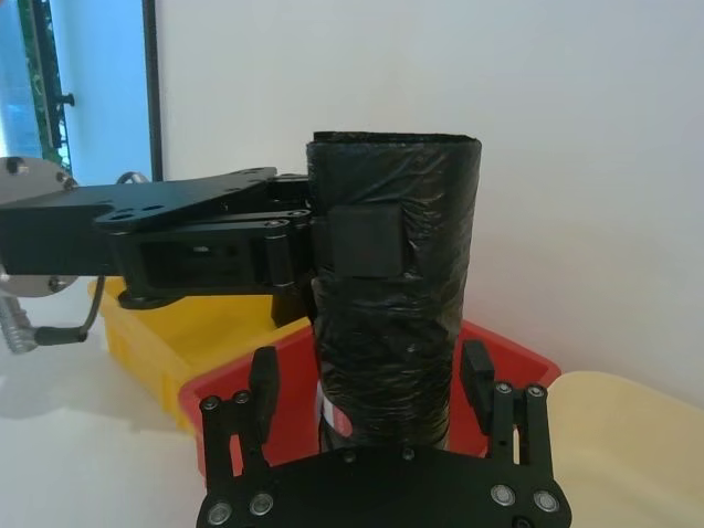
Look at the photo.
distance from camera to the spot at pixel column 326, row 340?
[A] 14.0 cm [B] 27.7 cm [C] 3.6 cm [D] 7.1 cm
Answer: A
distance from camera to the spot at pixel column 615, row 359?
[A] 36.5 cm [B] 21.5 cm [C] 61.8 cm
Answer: A
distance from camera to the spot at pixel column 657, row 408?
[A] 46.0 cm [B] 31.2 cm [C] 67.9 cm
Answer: B
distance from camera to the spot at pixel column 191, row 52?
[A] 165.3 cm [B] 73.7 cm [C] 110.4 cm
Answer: B
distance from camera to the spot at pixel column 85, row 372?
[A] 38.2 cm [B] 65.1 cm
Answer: A
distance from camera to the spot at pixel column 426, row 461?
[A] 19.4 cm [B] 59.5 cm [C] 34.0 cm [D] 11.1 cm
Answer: D
